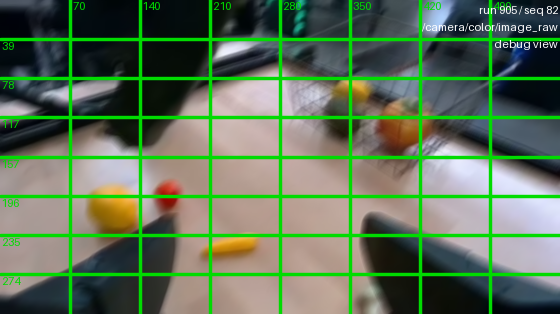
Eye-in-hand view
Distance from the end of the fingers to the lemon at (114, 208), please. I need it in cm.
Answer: 32.6
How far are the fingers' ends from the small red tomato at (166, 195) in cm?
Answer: 33.7
